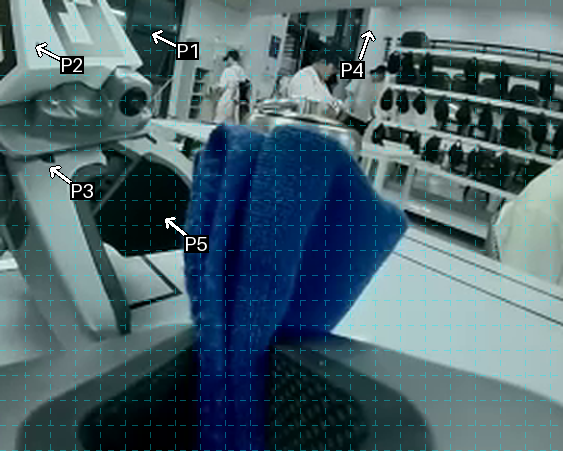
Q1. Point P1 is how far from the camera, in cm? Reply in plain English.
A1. Point P1 appears at a camera distance of 406.6 cm.

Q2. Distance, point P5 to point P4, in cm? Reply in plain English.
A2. Measured point to point, point P5 and point P4 are 595.9 cm apart.

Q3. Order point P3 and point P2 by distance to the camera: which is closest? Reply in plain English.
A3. In the depth comparison of point P3 and point P2, the closer one is point P2.

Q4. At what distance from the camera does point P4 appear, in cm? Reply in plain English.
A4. From where the picture was taken, point P4 is about 487.7 cm away.

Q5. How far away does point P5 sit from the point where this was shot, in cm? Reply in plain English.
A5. Along the camera's viewing axis, point P5 is 20.2 cm out.

